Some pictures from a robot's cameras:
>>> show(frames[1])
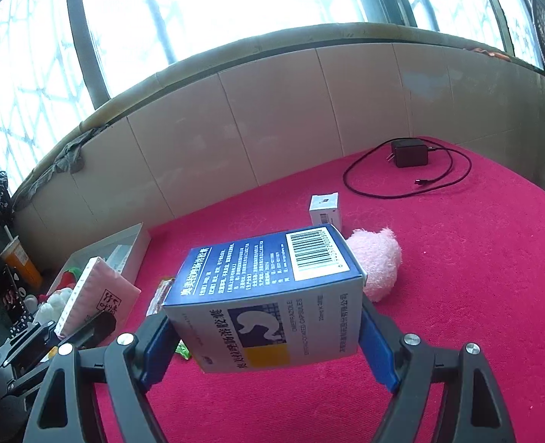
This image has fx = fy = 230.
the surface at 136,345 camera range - 6.5cm.
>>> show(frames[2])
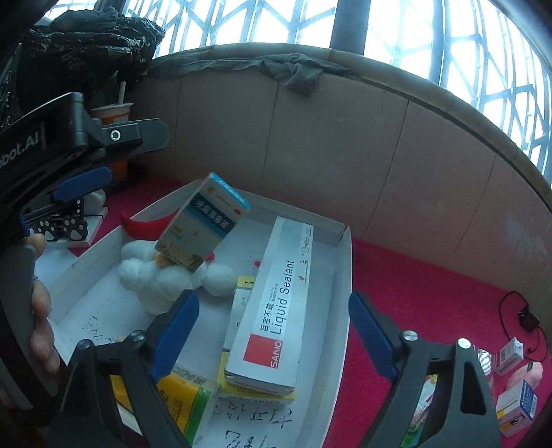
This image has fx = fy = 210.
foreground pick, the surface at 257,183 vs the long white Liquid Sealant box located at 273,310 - The long white Liquid Sealant box located at 273,310.
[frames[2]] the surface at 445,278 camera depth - 29.7cm.
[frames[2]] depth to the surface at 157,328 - 7.3cm.
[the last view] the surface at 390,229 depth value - 33.0cm.
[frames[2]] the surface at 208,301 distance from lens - 19.9cm.
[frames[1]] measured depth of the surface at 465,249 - 19.9cm.
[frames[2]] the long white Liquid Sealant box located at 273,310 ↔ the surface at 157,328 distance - 8.5cm.
